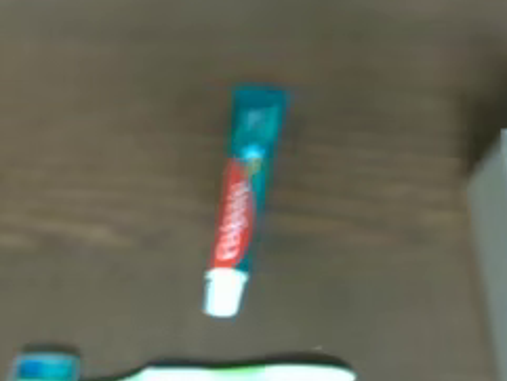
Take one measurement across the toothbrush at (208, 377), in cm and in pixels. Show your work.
True span ≈ 19.2 cm
Edges: (9, 377), (354, 377)
Apparent span = 354 - 9 = 345 px
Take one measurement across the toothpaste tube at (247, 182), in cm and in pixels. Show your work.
True span ≈ 14.7 cm
Edges: (227, 316), (262, 87)
Apparent span = sqrt((262 - 227)^2 + (316 - 87)^2) = 232 px
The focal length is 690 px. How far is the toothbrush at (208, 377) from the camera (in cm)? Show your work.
Distance = focal length * true span / apparent span = 690 * 19.2 / 345 = 38.4 cm
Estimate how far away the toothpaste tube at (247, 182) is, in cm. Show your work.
Distance = focal length * true span / apparent span = 690 * 14.7 / 232 = 43.7 cm
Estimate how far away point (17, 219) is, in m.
0.421
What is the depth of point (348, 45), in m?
0.465
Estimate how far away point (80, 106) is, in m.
0.450
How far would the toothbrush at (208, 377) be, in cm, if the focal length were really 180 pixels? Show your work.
Distance = focal length * true span / apparent span = 180 * 19.2 / 345 = 10.0 cm
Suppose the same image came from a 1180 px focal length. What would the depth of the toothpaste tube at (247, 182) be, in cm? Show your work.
Distance = focal length * true span / apparent span = 1180 * 14.7 / 232 = 74.8 cm
